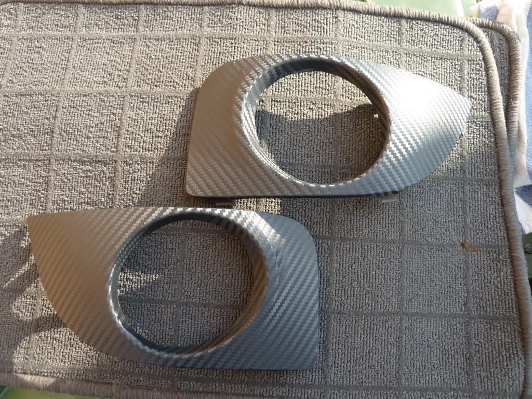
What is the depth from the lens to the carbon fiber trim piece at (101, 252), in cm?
30.0
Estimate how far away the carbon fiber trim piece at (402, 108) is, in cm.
32.2
